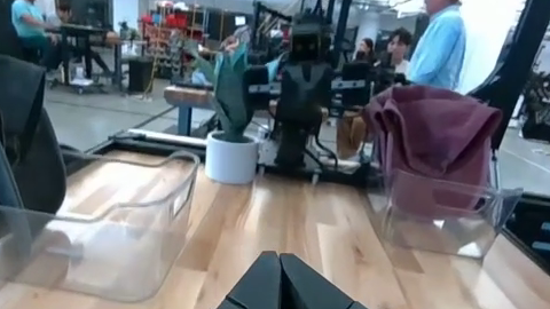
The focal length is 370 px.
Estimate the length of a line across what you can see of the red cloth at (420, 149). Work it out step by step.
True size ≈ 17.2 cm
Edge pixels: (378, 141), (488, 164)
Apparent size = √((488 - 378)² + (164 - 141)²) = 112 px
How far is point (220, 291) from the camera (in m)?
0.35
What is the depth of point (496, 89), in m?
0.72
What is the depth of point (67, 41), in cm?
405.0
